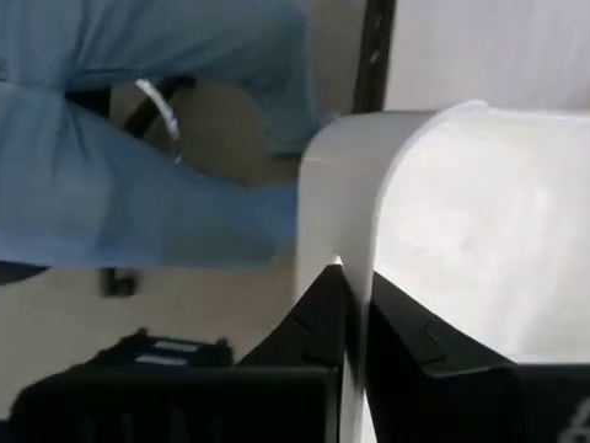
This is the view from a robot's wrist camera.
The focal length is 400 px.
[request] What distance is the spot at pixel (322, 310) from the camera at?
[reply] 7.6cm.
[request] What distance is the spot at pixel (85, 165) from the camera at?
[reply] 41.2cm.
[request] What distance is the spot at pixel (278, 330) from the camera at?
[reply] 6.9cm.
